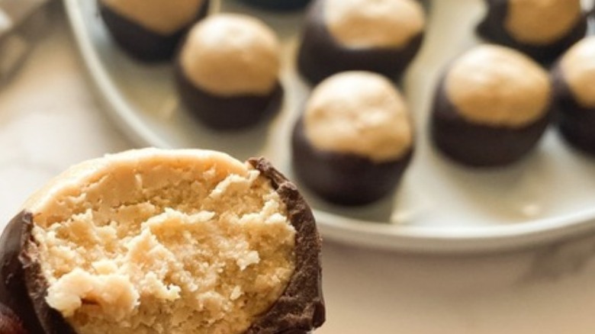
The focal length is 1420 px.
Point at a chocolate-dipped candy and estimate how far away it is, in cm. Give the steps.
Pixel: (352, 138)
Opposite edges: (336, 202), (371, 72)
Apparent size = √((371 - 336)² + (202 - 72)²) = 135 px
Physical size ≈ 3.1 cm
Distance from the camera = focal length × physical size / apparent size = 1420 × 3.1 / 135 = 32.6 cm
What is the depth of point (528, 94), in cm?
34.0
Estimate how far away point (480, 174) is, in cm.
34.2
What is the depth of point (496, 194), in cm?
33.7
